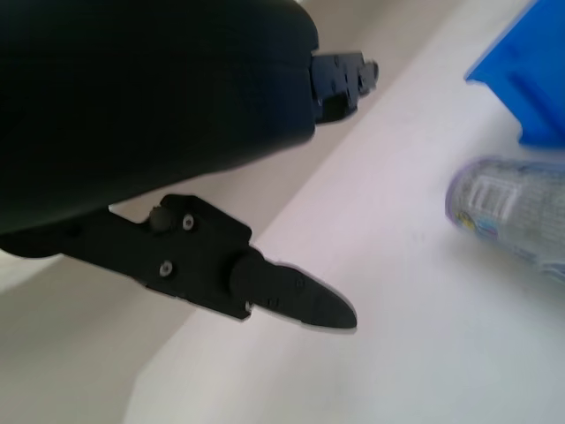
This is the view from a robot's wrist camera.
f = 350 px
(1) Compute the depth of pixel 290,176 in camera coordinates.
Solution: 53.0 centimeters
